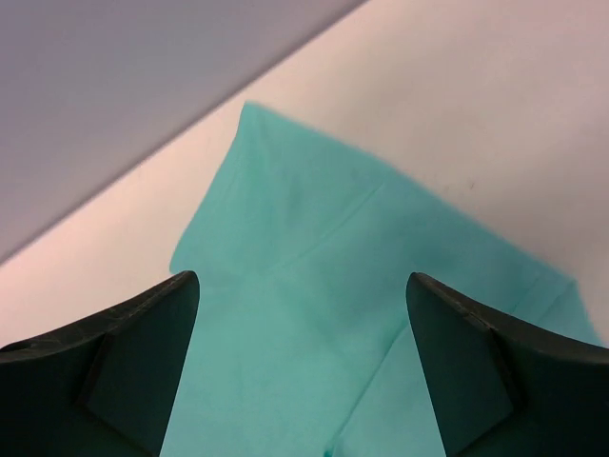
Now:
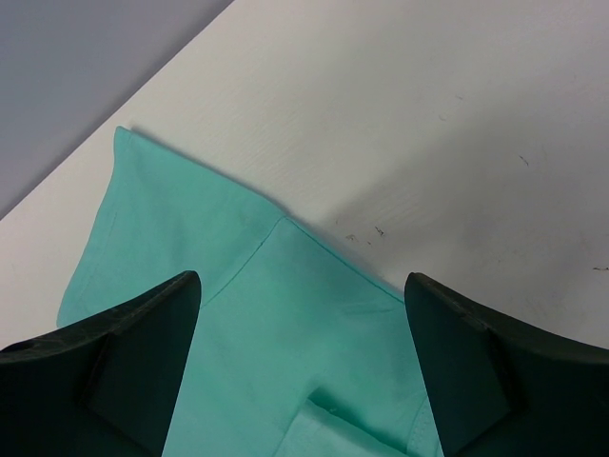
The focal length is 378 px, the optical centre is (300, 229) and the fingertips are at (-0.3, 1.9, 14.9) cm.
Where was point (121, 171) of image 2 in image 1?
[243, 139]
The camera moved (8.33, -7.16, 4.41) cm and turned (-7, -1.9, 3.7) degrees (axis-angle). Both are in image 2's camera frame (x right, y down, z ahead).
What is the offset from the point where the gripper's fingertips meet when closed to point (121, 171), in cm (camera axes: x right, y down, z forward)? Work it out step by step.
Same point in image 1: (243, 139)
Lens distortion: small
Corrected for the turn = (243, 139) rotated by (7, 1.9, -3.7) degrees = (247, 93)
Disparity in x = 247 - 121 = 126 px
Pixels from centre = 247 - 300 = -53 px
Depth = (focal length · move right - pixels from centre · move ahead) / disparity = (378 · 8.33 - (-53) · 4.41) / 126 = (3148.74 - (-233.73)) / 126 = 3382.47 / 126 = 26.8 cm
Right of the camera = (x - centre x) · depth / focal length = (121 - 300) · 26.8 / 378 = -12.7 cm
Down from the camera = (y - centre y) · depth / focal length = (171 - 229) · 26.8 / 378 = -4.1 cm
Offset = (right, down, depth) - fingertips = (-12.7, -4.1, 26.8) - (-0.3, 1.9, 14.9) = (-12.4, -6.0, 11.9) cm
Would closing now pinch that exact spot? no
